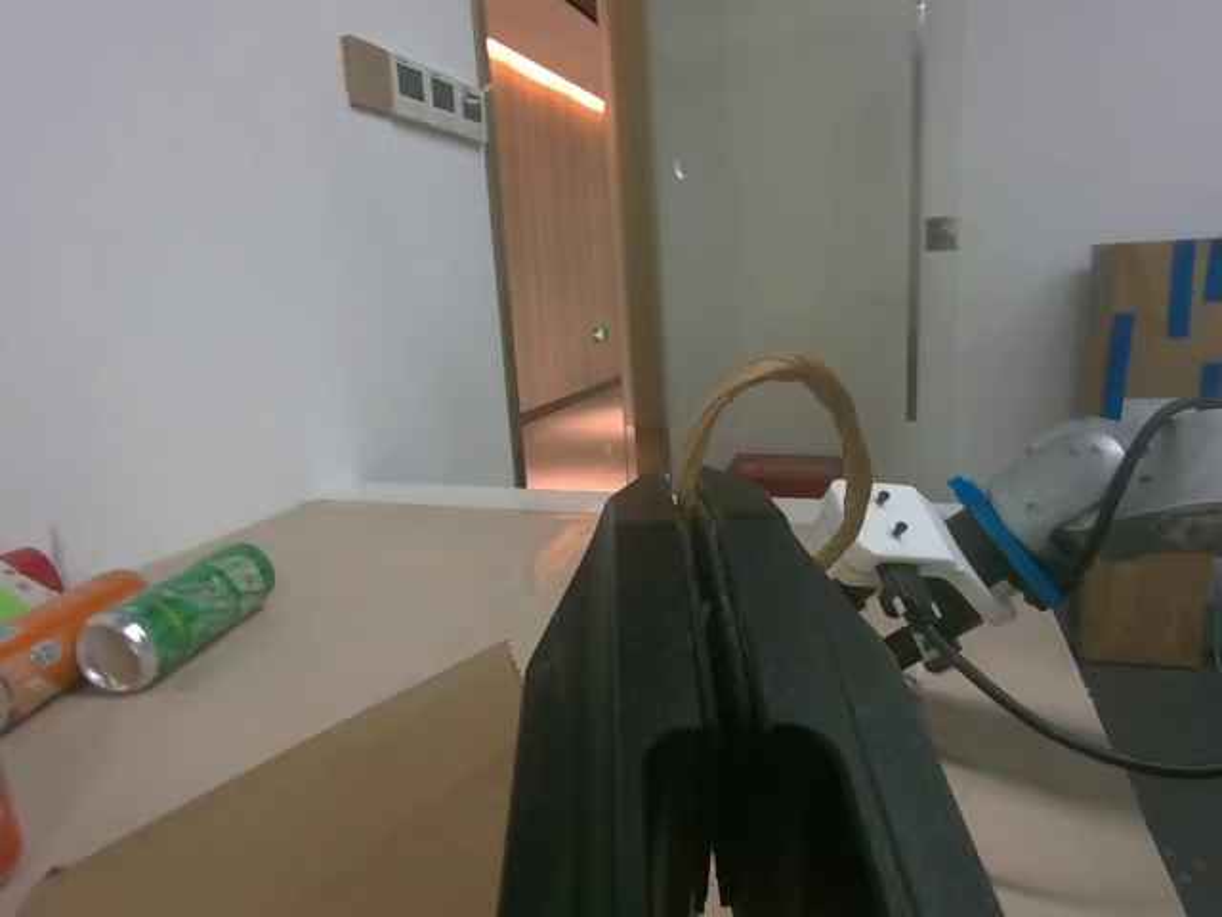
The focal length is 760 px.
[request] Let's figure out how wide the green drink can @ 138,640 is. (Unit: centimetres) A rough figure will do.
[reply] 5
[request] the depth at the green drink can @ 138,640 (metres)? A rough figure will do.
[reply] 0.47
